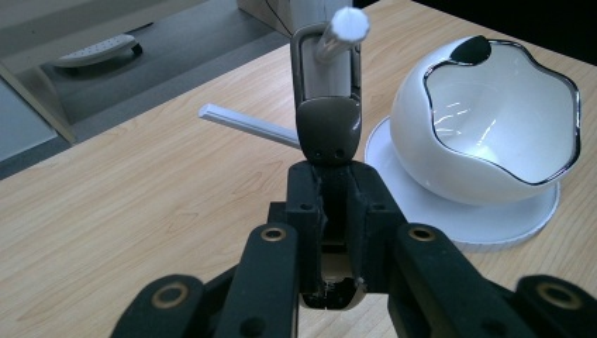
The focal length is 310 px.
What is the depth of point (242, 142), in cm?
34.5
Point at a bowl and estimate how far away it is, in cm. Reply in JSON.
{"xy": [486, 114], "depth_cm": 27.5}
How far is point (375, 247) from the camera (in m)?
0.080
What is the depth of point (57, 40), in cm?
110.3
